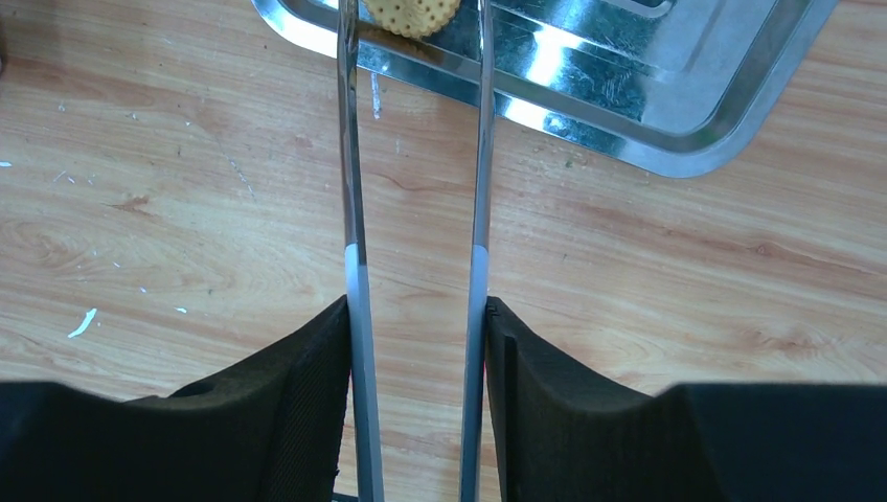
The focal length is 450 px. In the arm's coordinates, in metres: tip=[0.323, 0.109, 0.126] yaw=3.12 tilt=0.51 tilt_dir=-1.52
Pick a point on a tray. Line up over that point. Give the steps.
Tray: at (669, 105)
Spot straight below the gripper: (437, 213)
Offset right in the image ≈ 0.118 m
Offset up in the image ≈ 0.060 m
Image right, in the arm's axes = (cos(yaw), sin(yaw)) = (cos(3.12), sin(3.12)) = (-1.000, 0.022)
Image up, in the arm's axes = (-sin(yaw), cos(yaw)) = (-0.022, -1.000)
Move = offset right × image right + offset up × image up = 0.118 × (-1.000, 0.022) + 0.060 × (-0.022, -1.000) = (-0.119, -0.057) m
Target = tip + move = (0.323, 0.109) + (-0.119, -0.057) = (0.204, 0.052) m
Distance to move = √((-0.119)² + (-0.057)²) = 0.132 m
Lined up before the move (within 0.02 m)? 0.132 ≥ 0.02, so no
